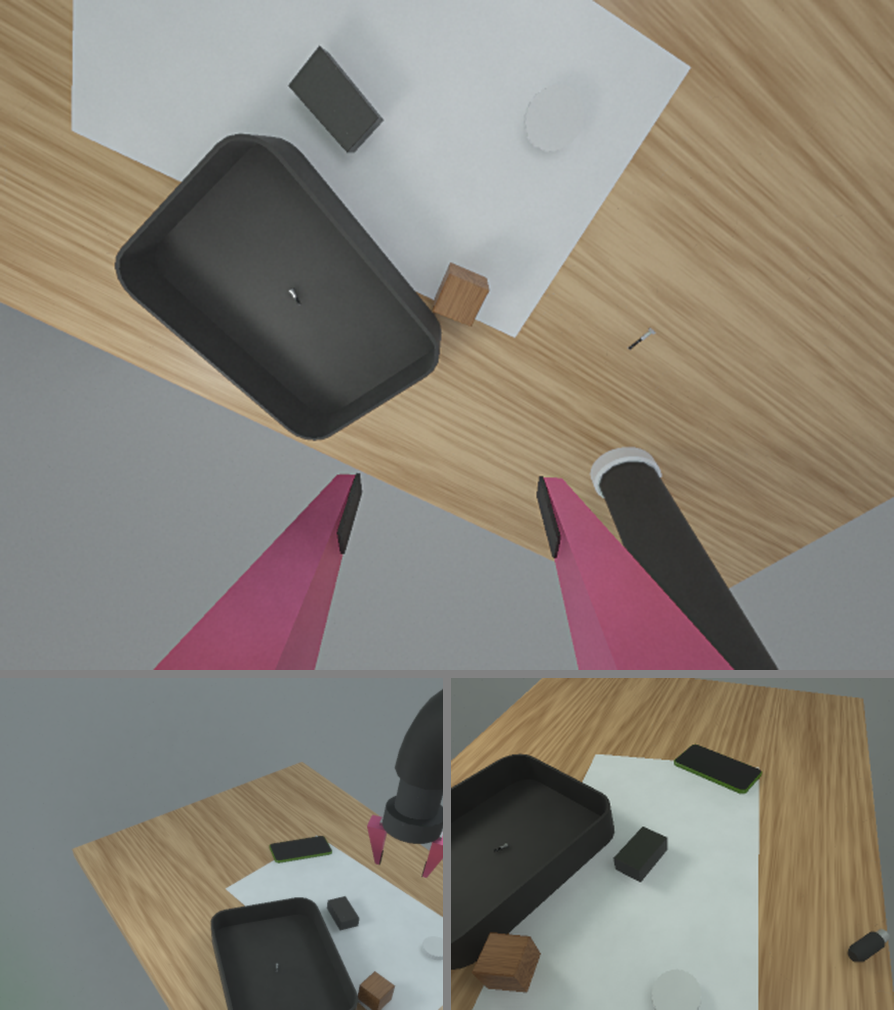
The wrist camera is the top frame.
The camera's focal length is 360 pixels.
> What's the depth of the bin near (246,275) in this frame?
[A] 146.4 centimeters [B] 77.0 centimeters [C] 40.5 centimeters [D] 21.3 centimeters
[C]
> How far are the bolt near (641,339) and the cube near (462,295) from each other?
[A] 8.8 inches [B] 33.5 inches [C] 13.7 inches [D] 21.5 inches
[A]
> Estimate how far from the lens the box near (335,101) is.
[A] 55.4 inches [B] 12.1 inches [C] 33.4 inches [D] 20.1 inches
[B]
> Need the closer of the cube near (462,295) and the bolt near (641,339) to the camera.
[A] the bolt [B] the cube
[B]
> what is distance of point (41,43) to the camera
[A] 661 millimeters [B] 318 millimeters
[B]
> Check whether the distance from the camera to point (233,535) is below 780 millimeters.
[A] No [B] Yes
[A]
